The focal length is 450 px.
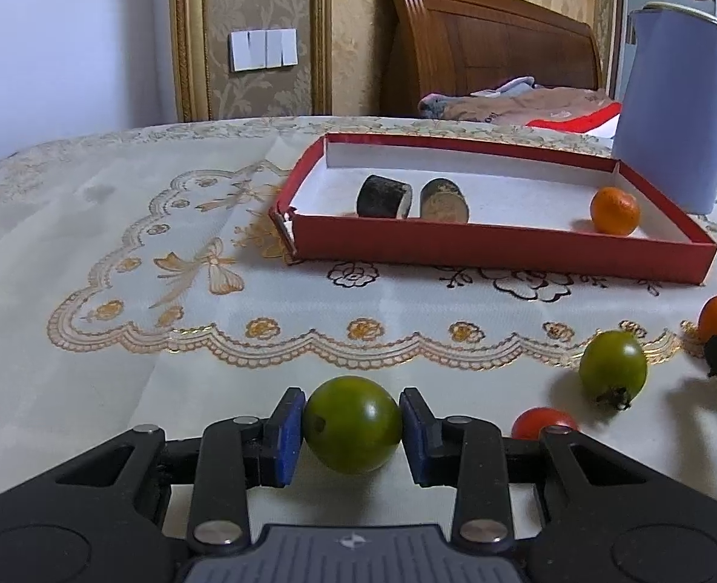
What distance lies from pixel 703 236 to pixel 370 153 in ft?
1.044

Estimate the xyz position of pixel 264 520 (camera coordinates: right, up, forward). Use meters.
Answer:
(-0.033, -0.080, 0.143)

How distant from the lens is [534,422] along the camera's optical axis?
0.528 ft

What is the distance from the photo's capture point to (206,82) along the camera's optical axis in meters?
0.852

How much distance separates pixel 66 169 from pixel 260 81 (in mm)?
587

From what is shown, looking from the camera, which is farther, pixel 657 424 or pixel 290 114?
pixel 290 114

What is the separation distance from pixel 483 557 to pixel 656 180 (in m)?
0.516

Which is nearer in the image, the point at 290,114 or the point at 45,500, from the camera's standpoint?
the point at 45,500

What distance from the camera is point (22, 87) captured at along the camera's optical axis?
64.2 centimetres

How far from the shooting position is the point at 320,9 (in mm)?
957

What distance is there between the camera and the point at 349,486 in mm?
158

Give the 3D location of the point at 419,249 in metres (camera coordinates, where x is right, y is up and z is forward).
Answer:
(0.038, 0.026, 0.280)

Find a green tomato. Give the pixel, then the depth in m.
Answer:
[353,423], 0.135 m

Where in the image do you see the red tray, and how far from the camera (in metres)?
[502,248], 0.276 metres

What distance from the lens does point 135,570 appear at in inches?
1.88

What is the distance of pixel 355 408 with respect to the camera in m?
0.137

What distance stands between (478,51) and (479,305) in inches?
56.34

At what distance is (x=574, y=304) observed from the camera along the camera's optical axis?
0.850 ft

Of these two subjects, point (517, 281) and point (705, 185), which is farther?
point (705, 185)
